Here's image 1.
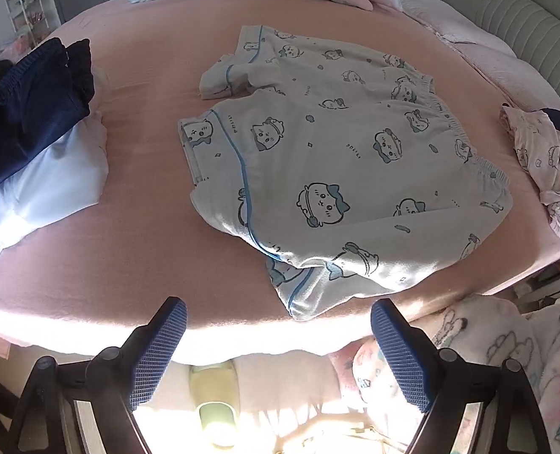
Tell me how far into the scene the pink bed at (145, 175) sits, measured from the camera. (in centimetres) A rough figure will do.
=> About 21 centimetres.
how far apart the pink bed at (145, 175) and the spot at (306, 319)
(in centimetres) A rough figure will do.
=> 18 centimetres
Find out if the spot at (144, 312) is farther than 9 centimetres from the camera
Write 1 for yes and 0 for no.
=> 1
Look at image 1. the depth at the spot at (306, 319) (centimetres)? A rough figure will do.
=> Maybe 16 centimetres.
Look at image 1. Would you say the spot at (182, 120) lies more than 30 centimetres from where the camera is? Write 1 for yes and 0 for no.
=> 0
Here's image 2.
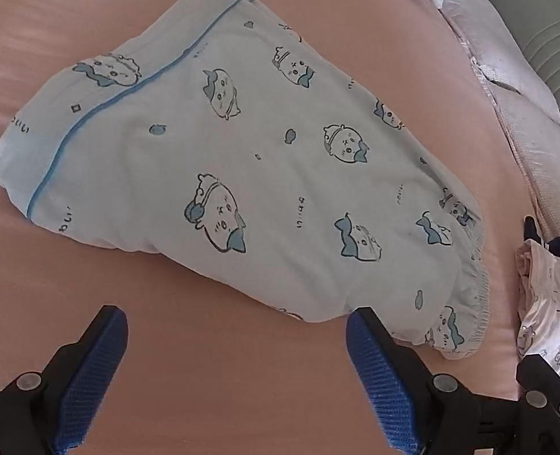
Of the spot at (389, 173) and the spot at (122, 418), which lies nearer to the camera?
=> The spot at (122, 418) is nearer.
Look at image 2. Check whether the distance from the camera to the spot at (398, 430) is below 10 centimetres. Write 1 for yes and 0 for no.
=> 1
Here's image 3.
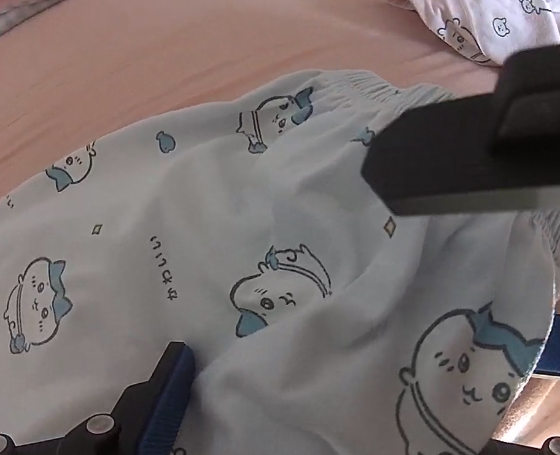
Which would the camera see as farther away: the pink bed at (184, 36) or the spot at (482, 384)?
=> The farther one is the pink bed at (184, 36).
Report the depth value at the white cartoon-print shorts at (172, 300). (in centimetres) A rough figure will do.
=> The white cartoon-print shorts at (172, 300) sit about 12 centimetres away.
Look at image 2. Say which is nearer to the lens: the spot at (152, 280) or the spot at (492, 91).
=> The closer one is the spot at (152, 280).
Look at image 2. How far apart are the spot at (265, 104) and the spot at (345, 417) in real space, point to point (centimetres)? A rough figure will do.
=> approx 21 centimetres
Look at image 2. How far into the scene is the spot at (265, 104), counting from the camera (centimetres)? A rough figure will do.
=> Maybe 23 centimetres.
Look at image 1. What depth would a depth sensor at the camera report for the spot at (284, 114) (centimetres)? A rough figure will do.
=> It's 23 centimetres away.
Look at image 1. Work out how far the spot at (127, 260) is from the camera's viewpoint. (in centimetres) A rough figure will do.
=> 17 centimetres.
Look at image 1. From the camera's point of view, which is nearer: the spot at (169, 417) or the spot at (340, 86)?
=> It's the spot at (340, 86).
